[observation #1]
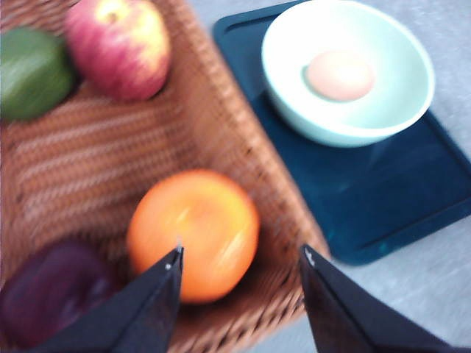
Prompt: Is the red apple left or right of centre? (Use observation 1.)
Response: left

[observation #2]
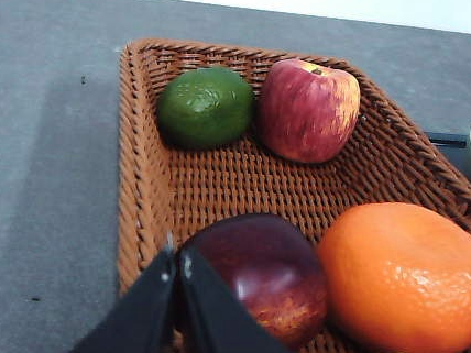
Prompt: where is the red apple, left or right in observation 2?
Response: right

